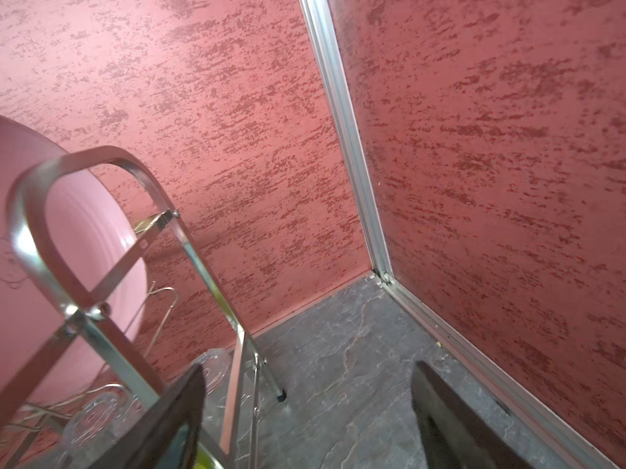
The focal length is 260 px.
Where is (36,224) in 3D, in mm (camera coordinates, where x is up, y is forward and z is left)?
(5, 142, 154)

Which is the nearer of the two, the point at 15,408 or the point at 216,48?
the point at 15,408

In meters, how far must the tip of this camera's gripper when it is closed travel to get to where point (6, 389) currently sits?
0.136

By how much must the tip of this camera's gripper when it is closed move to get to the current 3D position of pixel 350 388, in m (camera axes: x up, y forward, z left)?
(-0.176, 0.322, -0.062)

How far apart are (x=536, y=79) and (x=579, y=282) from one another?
17.5cm

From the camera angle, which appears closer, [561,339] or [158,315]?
[561,339]

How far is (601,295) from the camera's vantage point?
240 millimetres

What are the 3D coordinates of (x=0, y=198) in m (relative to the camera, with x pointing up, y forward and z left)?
(0.025, 0.189, 0.235)

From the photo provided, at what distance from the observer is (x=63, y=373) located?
17.4 centimetres

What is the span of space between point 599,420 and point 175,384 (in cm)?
43.0

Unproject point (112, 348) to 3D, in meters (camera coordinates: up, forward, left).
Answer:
(-0.066, 0.161, 0.125)

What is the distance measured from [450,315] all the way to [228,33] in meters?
0.592

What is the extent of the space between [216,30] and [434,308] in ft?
1.987

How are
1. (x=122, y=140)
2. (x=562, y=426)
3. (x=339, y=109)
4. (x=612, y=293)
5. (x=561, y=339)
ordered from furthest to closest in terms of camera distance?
(x=339, y=109), (x=122, y=140), (x=562, y=426), (x=561, y=339), (x=612, y=293)

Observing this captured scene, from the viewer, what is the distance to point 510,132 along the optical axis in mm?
249

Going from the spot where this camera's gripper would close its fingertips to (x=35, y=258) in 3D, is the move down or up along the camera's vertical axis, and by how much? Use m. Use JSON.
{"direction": "up", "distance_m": 0.036}

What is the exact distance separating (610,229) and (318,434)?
0.387 metres

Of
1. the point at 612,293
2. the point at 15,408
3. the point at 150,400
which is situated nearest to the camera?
the point at 15,408

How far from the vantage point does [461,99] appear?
10.98 inches

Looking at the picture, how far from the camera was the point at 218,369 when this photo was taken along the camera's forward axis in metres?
0.346

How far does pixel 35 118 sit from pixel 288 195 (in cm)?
39.9

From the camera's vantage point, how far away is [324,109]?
51.1cm

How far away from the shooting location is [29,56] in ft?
1.127

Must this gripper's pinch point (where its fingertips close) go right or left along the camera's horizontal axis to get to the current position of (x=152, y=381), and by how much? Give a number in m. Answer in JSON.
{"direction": "left", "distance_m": 0.105}

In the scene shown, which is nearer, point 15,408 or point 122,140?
point 15,408

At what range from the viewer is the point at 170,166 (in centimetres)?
44.6

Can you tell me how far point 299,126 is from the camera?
1.653 ft
